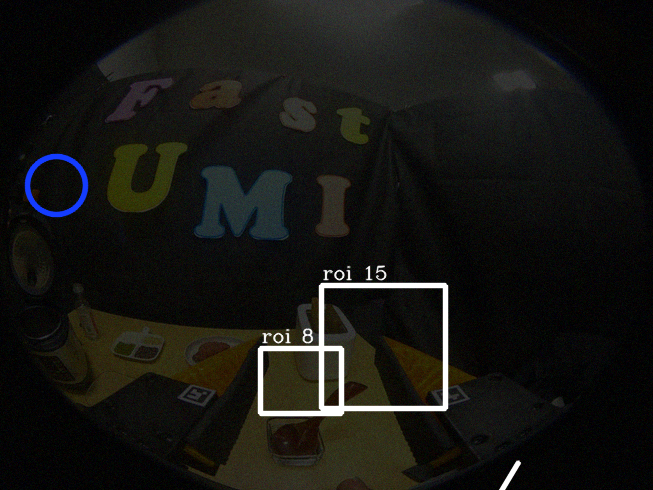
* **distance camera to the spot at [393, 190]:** 43.1 in
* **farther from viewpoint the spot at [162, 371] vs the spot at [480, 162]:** The spot at [480, 162]
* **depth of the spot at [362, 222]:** 40.2 in
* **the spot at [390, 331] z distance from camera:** 36.8 in
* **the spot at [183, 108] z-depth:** 24.0 in
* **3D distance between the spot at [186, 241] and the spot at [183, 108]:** 27.3 in
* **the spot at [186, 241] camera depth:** 26.1 in
